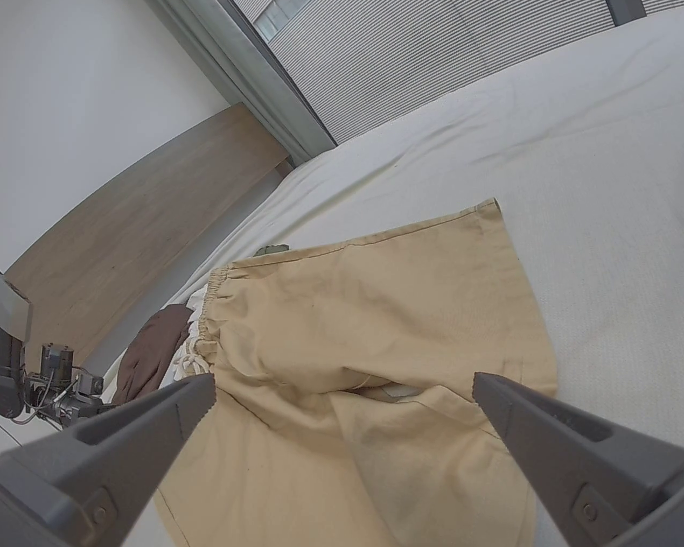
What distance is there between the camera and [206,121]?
108.3cm

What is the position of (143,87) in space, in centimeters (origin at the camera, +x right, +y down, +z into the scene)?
(-90.8, -80.9, 92.1)

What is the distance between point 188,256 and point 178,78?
0.894 meters

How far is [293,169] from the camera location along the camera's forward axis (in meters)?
1.431

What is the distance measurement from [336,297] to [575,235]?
244mm

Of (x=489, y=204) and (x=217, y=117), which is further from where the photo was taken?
(x=217, y=117)

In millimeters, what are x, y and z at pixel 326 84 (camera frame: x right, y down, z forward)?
(-75, -873, 1118)

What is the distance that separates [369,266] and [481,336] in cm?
16.7

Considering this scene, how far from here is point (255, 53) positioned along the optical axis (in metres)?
0.989

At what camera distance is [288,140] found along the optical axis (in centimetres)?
129.2

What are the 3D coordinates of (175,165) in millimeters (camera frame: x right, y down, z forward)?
(-688, -428, 984)

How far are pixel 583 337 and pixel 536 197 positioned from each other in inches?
6.55

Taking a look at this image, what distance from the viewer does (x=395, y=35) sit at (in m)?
0.849

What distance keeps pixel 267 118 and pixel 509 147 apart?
1215 mm

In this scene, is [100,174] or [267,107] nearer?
[100,174]

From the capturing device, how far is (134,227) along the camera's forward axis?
864mm

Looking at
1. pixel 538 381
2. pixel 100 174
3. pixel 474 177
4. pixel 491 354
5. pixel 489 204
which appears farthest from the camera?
pixel 100 174

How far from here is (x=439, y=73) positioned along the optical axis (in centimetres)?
89.3

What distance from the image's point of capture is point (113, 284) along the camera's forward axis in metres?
0.800

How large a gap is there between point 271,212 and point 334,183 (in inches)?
11.62

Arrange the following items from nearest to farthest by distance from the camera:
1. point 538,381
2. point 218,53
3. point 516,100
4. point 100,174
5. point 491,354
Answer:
1. point 538,381
2. point 491,354
3. point 516,100
4. point 100,174
5. point 218,53

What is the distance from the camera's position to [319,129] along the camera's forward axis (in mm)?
1212
